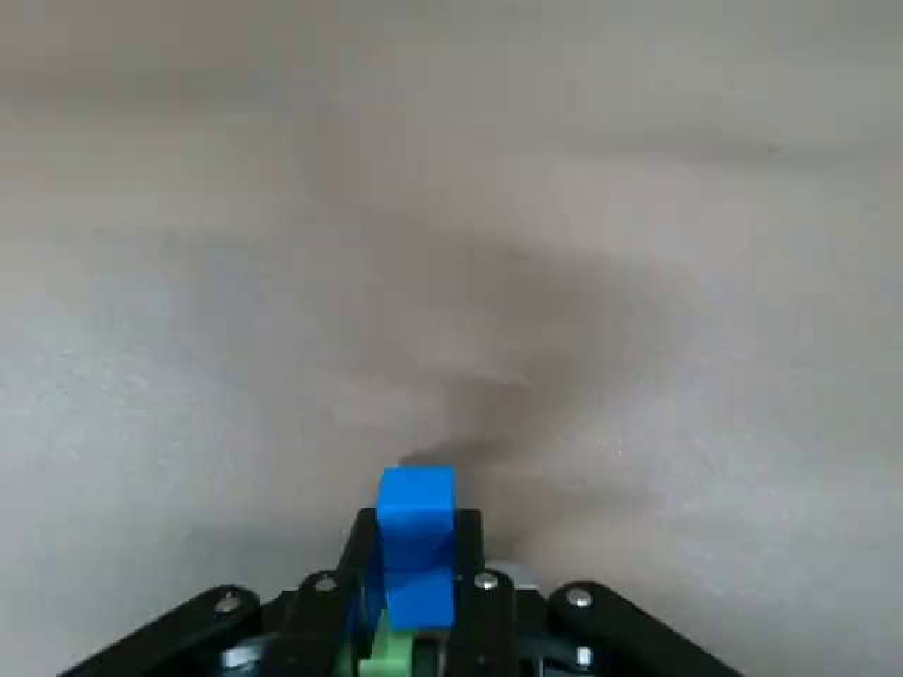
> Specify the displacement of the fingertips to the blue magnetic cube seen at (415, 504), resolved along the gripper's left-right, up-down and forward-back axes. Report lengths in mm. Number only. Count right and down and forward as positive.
(-1, -16, -19)
